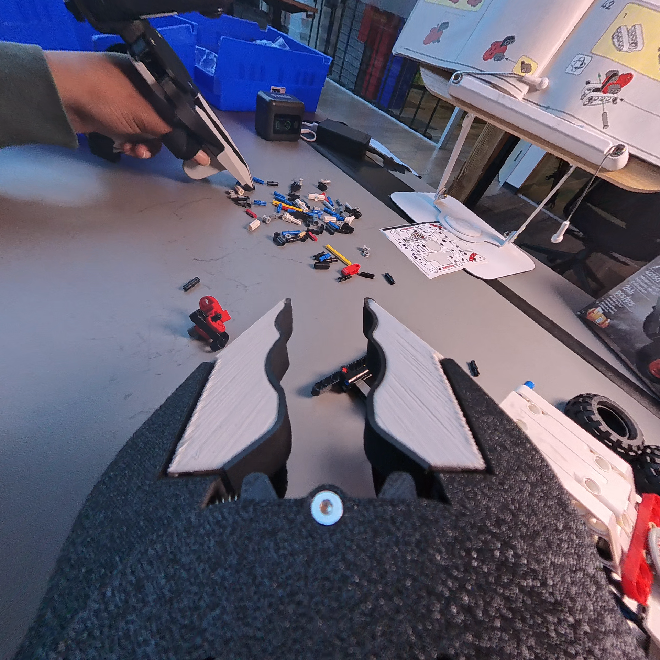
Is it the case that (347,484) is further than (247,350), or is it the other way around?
(347,484)

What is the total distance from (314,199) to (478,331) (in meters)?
0.278

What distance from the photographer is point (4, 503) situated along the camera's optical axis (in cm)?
13.0

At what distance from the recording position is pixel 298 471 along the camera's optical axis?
0.563 feet

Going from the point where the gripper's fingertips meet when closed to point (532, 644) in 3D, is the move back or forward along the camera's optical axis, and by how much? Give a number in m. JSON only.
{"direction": "back", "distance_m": 0.115}

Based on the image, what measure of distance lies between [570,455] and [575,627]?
0.381ft

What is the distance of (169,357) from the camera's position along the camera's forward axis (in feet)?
0.643

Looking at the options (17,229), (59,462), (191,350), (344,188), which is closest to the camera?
(59,462)

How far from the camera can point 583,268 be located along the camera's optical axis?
1.837m

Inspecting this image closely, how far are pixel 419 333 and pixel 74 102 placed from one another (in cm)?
38.2

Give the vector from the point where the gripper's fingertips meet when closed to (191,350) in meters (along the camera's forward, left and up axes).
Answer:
(0.051, 0.102, -0.029)

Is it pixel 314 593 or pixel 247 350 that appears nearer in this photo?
pixel 314 593

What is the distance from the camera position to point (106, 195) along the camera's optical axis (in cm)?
28.8

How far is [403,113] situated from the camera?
4.097 metres

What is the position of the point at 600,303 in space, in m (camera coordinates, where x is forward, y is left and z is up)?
(0.358, -0.349, 0.034)

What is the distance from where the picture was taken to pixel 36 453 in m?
0.145

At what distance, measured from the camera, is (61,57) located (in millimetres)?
236

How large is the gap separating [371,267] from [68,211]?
0.996 feet

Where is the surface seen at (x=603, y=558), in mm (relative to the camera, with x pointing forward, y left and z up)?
(112, -111, -92)

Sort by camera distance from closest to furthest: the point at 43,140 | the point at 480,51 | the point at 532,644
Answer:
1. the point at 532,644
2. the point at 43,140
3. the point at 480,51

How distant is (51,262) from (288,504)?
0.285 meters

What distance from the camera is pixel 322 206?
0.394m

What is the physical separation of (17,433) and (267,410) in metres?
0.170

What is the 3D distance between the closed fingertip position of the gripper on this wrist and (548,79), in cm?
37.7

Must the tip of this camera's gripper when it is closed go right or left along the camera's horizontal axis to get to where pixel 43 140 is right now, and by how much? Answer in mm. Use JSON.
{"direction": "left", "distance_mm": 270}

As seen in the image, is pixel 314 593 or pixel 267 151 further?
pixel 267 151

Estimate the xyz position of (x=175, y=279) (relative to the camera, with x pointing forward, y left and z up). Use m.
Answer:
(0.242, 0.135, 0.044)
